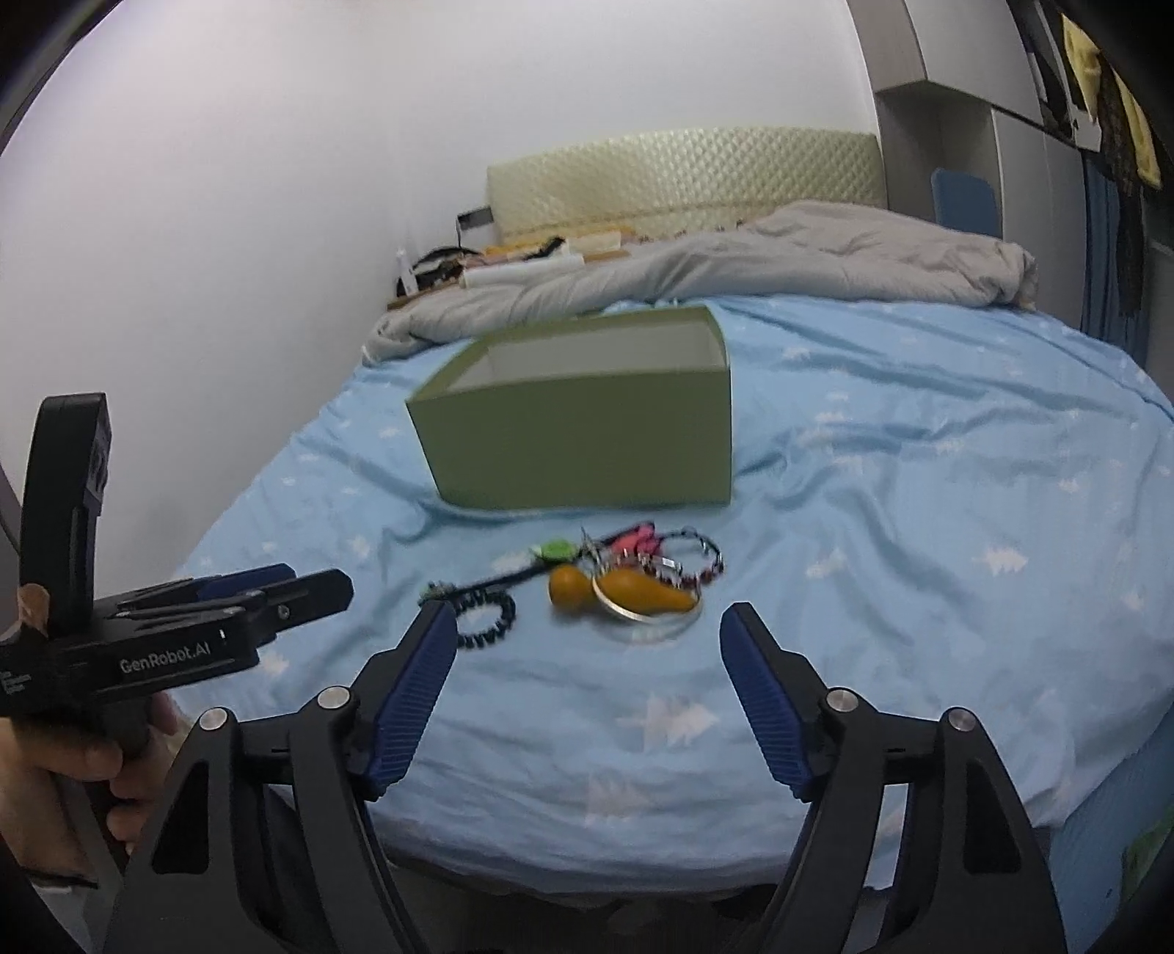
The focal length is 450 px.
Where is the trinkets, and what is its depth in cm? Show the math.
Location: (624, 588)
Opposite edges: (599, 576), (687, 613)
Size in the image = sqrt((687 - 599)^2 + (613 - 576)^2) = 95 px
Real size: about 5.6 cm
Depth = focal length * real size / size in the image = 450 * 5.6 / 95 = 26.5 cm
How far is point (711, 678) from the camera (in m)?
0.209
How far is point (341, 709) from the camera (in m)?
0.068
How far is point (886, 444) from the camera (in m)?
0.334
